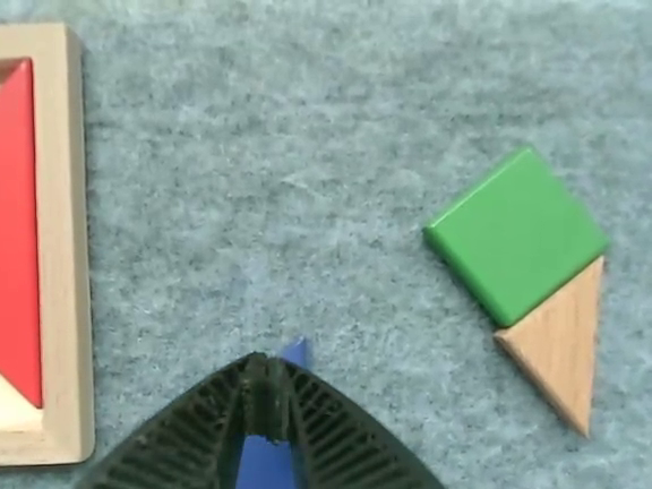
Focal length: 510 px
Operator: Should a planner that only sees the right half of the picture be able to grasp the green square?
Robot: Yes.
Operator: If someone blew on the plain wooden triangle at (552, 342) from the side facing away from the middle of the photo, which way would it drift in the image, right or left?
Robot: Left.
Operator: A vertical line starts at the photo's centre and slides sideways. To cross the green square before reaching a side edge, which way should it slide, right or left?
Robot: Right.
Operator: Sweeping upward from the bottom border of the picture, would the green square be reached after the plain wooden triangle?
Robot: Yes.
